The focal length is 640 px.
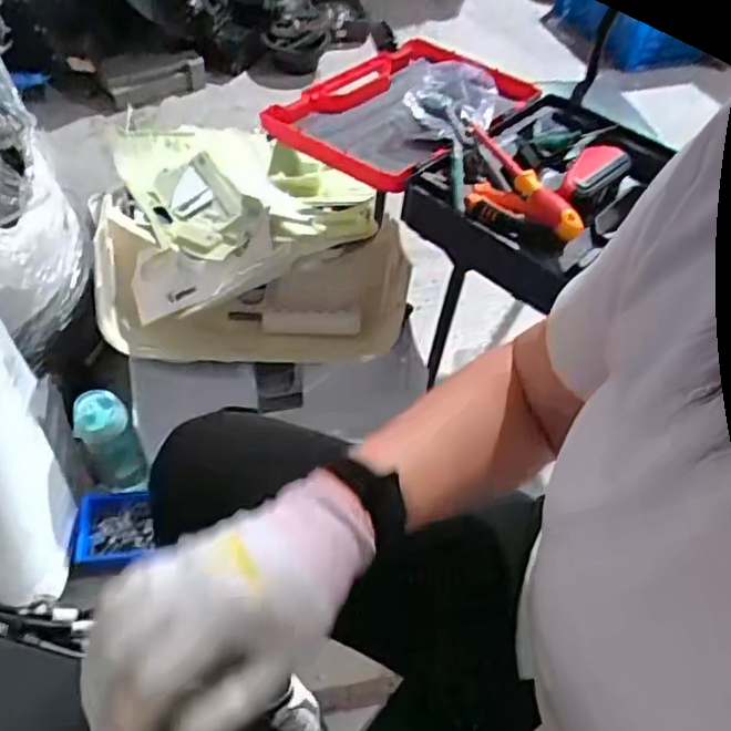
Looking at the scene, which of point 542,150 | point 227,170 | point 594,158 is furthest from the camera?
point 227,170

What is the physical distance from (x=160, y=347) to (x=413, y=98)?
53.3 centimetres

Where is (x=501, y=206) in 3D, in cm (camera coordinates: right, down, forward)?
(16.6, -19.4, 78.0)

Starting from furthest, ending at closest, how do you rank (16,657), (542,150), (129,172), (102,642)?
(129,172) → (542,150) → (16,657) → (102,642)

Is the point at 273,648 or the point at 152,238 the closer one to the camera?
the point at 273,648

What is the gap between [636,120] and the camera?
6.453 feet

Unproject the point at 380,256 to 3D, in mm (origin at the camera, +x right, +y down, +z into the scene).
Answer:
(25, -180, 1053)

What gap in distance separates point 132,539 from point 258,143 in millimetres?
852

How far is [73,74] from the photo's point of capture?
1.630 m

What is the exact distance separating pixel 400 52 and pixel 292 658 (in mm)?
967

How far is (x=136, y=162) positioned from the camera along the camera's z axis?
3.948 ft

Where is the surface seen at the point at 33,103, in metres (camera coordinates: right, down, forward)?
(-0.945, -0.747, 1.821)

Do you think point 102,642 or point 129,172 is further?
point 129,172

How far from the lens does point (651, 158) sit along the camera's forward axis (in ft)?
2.682

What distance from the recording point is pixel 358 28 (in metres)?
2.003

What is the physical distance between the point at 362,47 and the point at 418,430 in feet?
6.500

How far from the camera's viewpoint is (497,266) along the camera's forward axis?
76.7 cm

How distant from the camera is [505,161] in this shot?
0.871m

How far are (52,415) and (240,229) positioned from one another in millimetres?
406

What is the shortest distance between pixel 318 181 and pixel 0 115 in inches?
23.38

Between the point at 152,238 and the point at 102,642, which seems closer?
the point at 102,642

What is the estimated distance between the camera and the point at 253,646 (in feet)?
0.995

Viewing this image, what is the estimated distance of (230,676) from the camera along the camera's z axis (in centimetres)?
29.9
